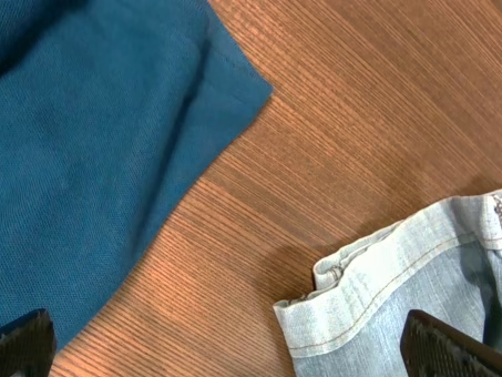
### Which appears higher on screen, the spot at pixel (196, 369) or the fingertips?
In the camera image, the fingertips appear higher than the spot at pixel (196, 369).

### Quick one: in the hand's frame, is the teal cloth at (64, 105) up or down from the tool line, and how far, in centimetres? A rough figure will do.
Go 4 cm up.

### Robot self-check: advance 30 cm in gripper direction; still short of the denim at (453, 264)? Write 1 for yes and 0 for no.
0

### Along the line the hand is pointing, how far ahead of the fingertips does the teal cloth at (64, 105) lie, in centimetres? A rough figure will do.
11 cm along the approach axis.

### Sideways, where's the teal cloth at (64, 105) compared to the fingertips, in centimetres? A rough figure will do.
Just about 8 cm to the left.

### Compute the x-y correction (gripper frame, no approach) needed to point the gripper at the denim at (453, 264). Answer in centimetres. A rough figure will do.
It's 16 cm to the right and 8 cm down.

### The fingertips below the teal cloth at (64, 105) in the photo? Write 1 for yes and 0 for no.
1.

